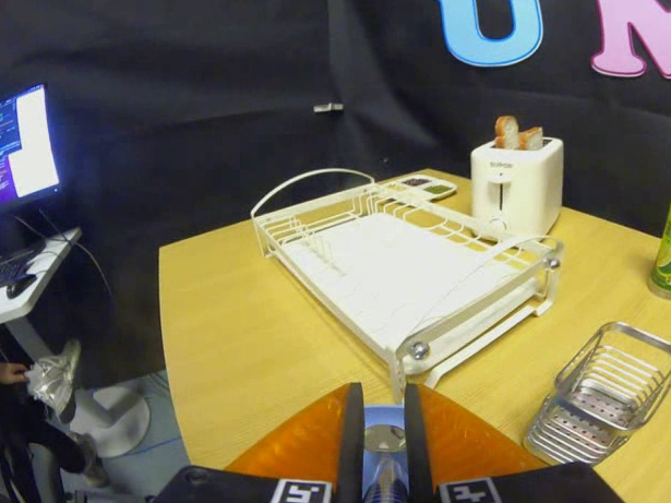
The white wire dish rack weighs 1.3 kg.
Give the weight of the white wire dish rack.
1.3 kg
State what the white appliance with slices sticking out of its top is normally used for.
Toasting bread
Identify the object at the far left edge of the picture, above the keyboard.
It is a lit computer monitor.
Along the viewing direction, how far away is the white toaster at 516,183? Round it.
45cm
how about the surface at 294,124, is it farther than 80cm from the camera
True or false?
true
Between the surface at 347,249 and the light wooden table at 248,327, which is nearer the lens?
the light wooden table at 248,327
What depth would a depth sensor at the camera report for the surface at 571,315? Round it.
35cm
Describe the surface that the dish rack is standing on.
It is standing on a light wooden table with a curved edge.
